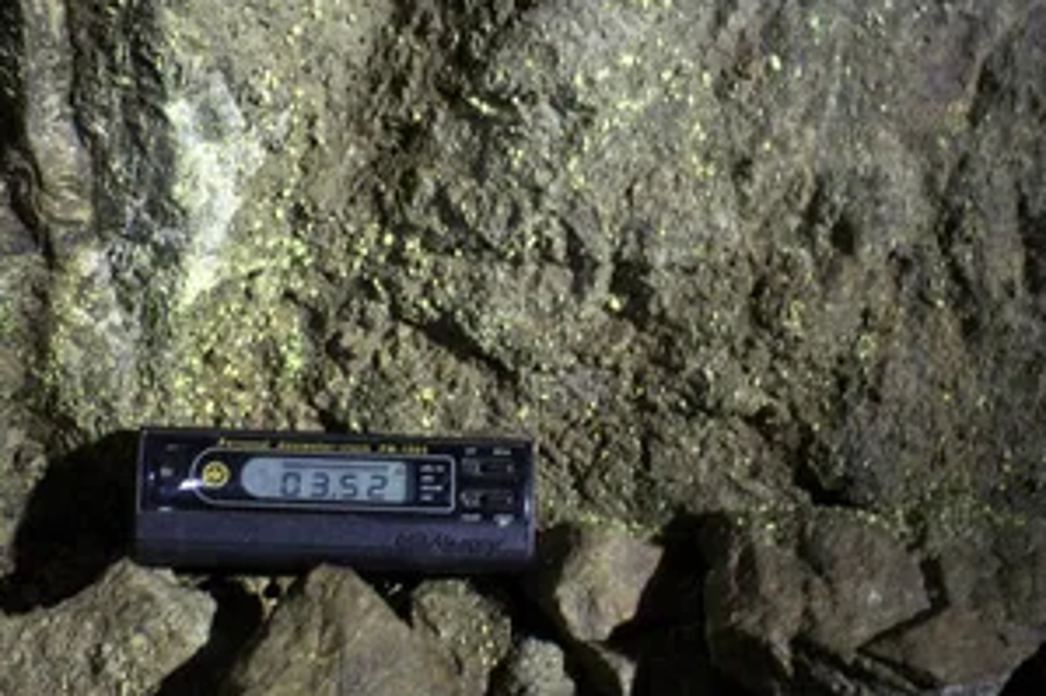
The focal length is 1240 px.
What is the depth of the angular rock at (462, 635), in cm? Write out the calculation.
Endpoints: (418, 584), (499, 667)
Real size ≈ 3.7 cm
Size in the image = √((499 - 418)² + (667 - 584)²) = 116 px
Depth = focal length · real size / size in the image = 1240 · 3.7 / 116 = 39.6 cm
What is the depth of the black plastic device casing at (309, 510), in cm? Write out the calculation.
Endpoints: (132, 495), (537, 510)
Real size ≈ 12.6 cm
Size in the image = √((537 - 132)² + (510 - 495)²) = 405 px
Depth = focal length · real size / size in the image = 1240 · 12.6 / 405 = 38.6 cm
